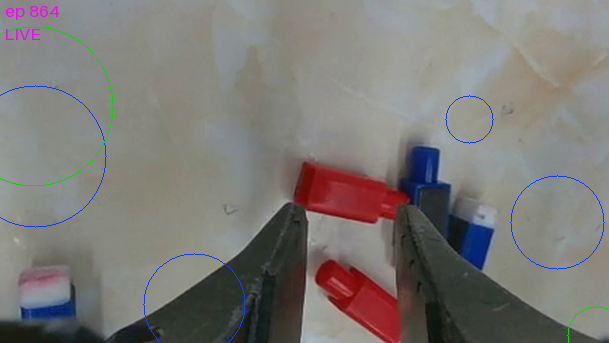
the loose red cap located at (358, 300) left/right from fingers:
0.1 inches right.
